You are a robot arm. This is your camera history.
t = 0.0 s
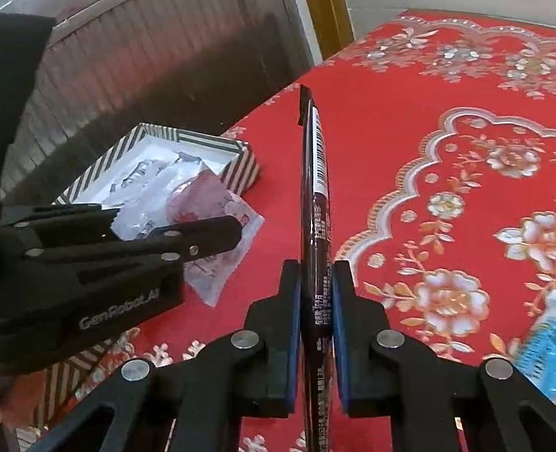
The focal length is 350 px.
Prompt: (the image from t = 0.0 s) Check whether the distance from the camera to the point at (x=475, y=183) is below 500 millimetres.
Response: yes

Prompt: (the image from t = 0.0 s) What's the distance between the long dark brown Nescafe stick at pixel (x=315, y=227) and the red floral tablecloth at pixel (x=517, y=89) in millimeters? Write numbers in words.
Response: three hundred fifty-two millimetres

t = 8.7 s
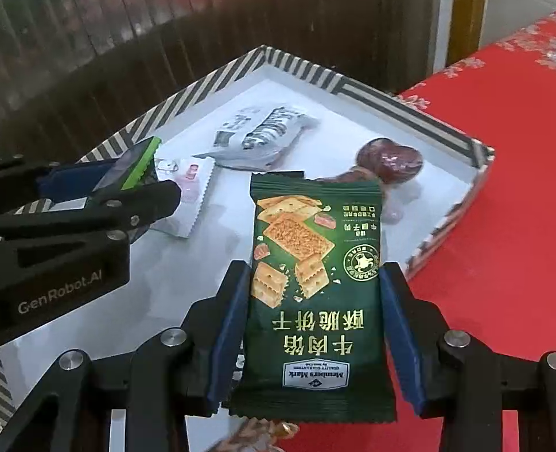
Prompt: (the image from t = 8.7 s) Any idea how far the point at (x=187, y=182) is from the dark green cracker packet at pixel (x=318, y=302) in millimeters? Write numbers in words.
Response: one hundred fifty-six millimetres

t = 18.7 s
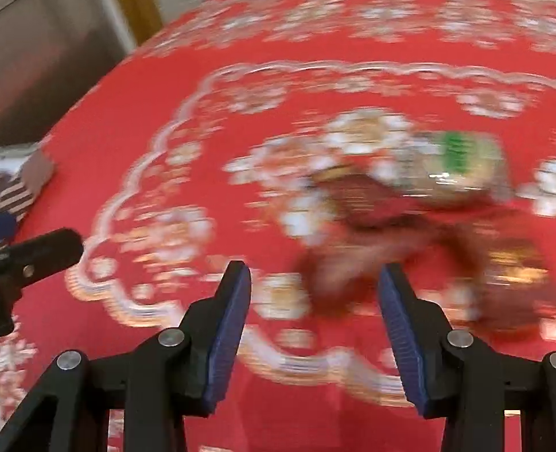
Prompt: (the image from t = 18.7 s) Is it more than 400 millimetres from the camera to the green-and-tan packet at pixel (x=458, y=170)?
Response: no

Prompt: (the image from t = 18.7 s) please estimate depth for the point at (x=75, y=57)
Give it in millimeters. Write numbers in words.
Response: five hundred seventy-eight millimetres

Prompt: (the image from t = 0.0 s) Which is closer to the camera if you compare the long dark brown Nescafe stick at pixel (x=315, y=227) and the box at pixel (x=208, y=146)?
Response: the long dark brown Nescafe stick

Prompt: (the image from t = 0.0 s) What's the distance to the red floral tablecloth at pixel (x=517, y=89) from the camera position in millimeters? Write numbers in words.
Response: three hundred four millimetres

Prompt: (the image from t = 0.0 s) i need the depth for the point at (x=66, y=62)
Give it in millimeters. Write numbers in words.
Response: four hundred six millimetres

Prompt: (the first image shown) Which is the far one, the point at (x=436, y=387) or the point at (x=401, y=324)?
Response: the point at (x=401, y=324)

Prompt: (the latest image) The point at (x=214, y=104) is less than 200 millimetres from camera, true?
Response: no

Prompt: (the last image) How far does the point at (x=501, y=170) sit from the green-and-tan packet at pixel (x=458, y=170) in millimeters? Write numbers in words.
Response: twenty-seven millimetres

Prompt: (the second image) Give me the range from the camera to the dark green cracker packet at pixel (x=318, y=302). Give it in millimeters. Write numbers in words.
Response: one hundred fifteen millimetres

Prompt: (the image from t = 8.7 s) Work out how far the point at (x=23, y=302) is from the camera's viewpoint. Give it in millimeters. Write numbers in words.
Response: eighty millimetres

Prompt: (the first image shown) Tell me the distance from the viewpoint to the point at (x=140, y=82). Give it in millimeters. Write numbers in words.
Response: five hundred three millimetres

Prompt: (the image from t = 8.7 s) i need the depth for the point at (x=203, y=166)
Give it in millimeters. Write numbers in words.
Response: two hundred forty-five millimetres

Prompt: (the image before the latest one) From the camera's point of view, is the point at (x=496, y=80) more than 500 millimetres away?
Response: no

